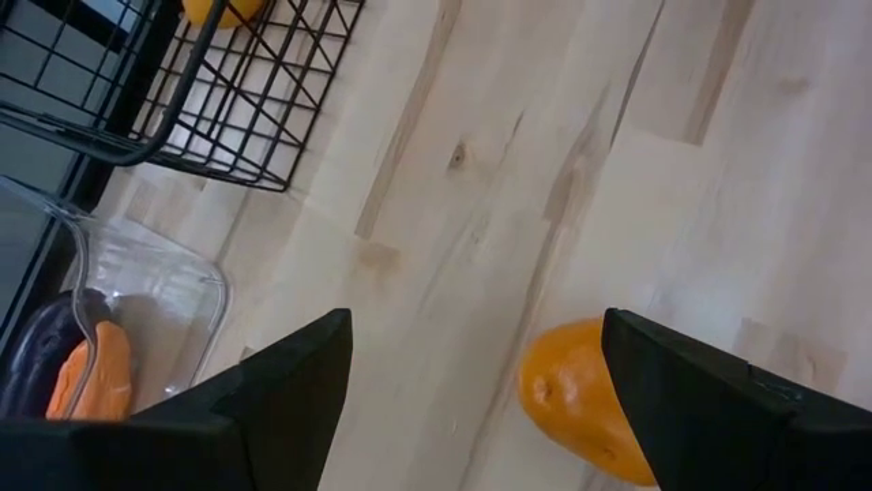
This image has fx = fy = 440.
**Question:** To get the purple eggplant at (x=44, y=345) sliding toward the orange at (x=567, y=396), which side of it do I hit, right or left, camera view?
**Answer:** left

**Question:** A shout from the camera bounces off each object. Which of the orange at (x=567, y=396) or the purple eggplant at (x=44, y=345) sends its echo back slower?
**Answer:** the purple eggplant

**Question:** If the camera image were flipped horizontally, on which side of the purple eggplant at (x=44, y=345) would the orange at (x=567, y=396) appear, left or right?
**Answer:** left

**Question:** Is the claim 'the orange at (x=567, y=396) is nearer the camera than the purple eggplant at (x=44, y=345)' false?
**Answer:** no

